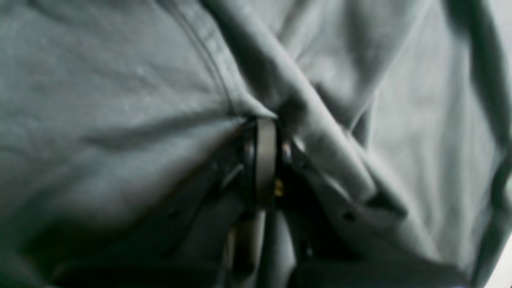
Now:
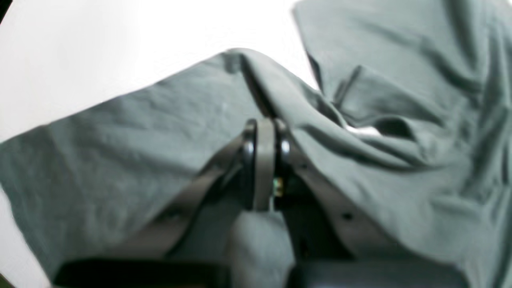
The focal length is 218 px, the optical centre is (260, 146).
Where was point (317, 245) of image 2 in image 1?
on the gripper
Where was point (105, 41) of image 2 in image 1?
out of view
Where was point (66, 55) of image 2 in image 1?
out of view
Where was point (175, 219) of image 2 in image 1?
on the gripper
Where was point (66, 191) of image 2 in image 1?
out of view
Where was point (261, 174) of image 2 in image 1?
moved
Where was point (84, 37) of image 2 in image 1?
out of view
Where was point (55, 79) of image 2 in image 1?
out of view
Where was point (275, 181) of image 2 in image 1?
moved
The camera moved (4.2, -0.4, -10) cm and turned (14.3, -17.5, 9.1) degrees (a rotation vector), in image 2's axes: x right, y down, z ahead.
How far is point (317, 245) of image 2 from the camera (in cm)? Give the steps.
In image 1: it moves with the camera, so can't triangulate
Estimated depth ≈ 6.9 cm
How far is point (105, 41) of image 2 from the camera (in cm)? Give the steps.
In image 1: out of view, so can't triangulate
Estimated depth ≈ 18.3 cm
